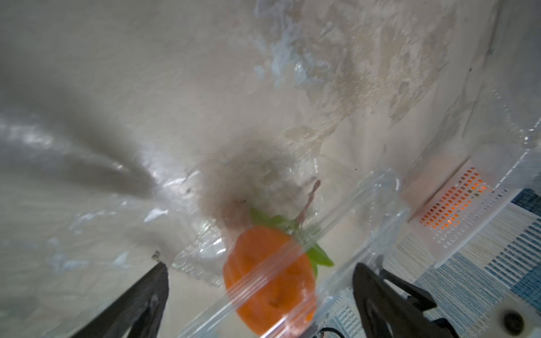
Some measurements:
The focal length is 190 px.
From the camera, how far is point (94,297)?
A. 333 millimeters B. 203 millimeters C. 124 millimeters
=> C.
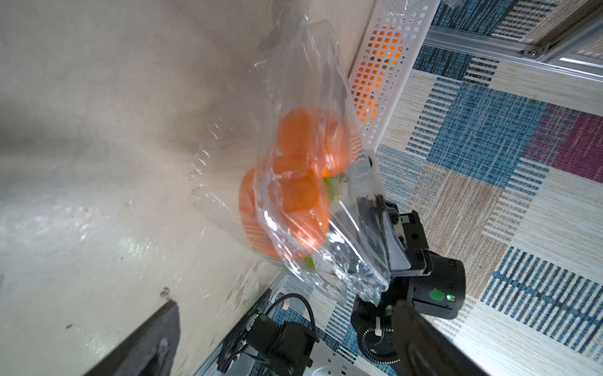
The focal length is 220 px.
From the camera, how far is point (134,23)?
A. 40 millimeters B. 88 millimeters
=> B.
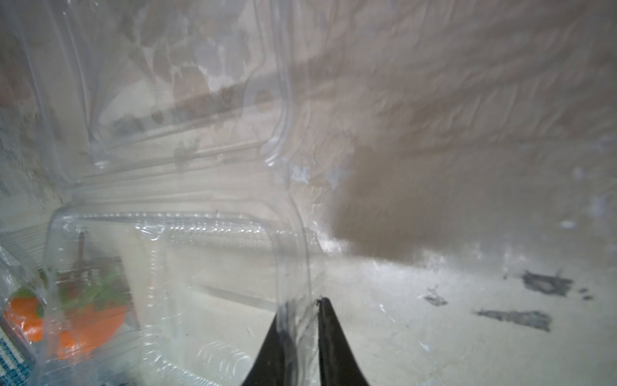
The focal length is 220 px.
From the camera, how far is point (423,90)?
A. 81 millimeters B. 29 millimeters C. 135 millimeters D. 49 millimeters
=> A.
